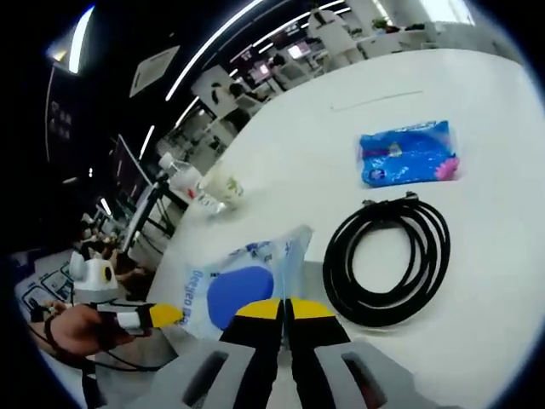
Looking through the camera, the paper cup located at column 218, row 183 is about 11.9 inches away.
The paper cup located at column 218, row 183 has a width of 2.1 inches.
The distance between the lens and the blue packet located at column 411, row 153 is 6.6 inches.
